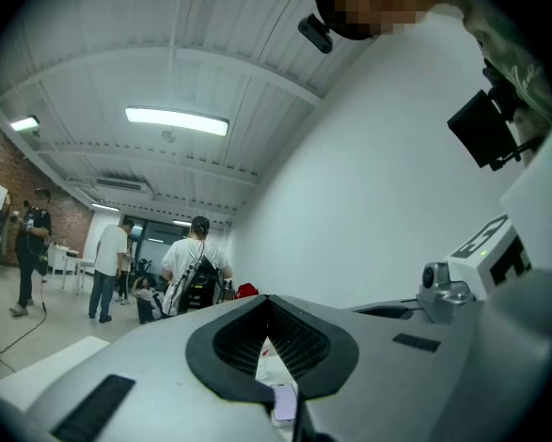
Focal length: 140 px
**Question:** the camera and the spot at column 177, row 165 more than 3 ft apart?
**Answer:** Yes.

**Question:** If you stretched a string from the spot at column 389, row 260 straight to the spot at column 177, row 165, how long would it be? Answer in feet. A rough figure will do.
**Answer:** Just about 9 ft.

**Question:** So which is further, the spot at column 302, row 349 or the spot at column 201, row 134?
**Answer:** The farther one is the spot at column 201, row 134.

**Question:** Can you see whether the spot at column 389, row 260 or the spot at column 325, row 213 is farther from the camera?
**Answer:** That would be the spot at column 325, row 213.

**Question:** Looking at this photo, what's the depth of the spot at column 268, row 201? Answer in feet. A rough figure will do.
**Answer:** Close to 6 ft.

